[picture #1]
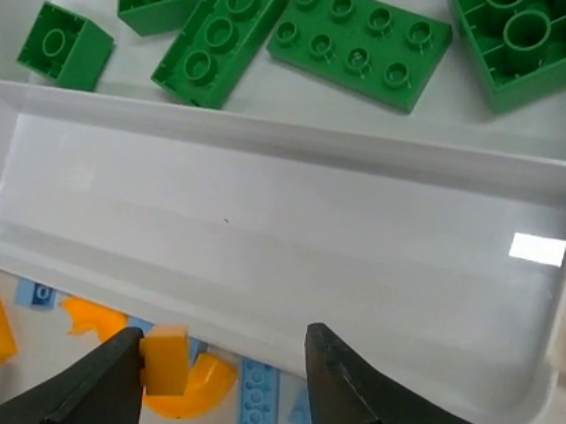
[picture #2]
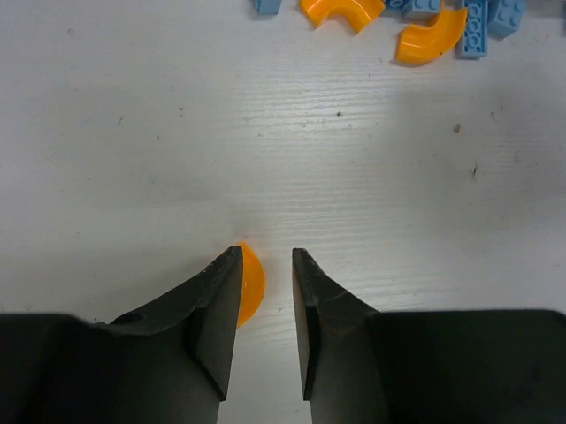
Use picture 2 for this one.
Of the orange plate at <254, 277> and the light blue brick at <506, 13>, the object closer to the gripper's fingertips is the orange plate.
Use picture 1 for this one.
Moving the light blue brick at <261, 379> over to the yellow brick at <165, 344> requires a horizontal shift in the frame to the left.
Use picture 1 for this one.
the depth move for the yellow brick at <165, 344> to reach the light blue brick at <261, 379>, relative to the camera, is farther
